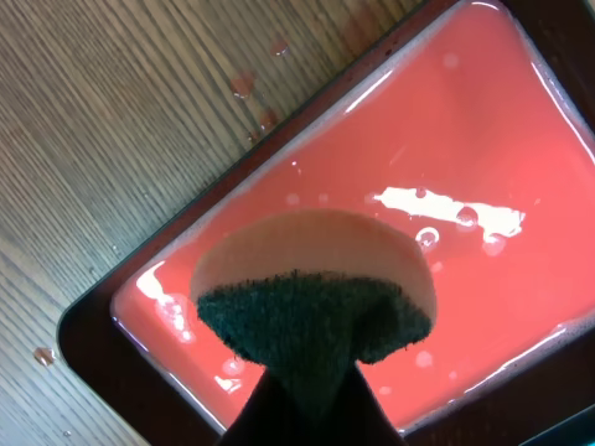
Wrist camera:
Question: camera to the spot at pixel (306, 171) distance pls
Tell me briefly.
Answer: I'd say 201 mm.

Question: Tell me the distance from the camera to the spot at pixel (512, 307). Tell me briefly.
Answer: Estimated at 209 mm.

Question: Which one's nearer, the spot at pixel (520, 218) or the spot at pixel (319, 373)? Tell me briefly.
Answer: the spot at pixel (319, 373)

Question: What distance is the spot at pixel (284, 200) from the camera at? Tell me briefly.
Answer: Approximately 206 mm.

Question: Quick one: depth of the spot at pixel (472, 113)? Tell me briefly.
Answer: Looks like 187 mm.

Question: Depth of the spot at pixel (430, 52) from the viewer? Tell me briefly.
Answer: About 181 mm from the camera.

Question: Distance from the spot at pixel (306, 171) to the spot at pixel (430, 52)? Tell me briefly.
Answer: They're about 79 mm apart.

